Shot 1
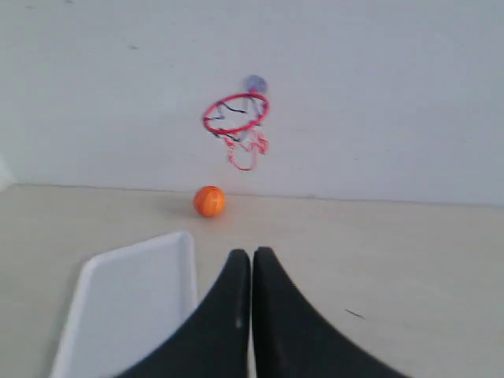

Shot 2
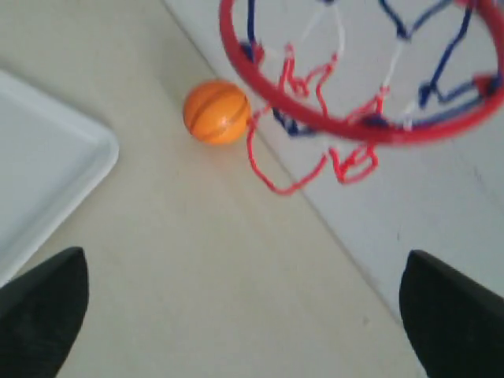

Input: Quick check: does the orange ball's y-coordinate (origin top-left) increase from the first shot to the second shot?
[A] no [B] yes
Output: A
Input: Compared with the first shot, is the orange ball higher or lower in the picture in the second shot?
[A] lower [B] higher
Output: B
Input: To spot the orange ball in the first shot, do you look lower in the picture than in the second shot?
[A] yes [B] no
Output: A
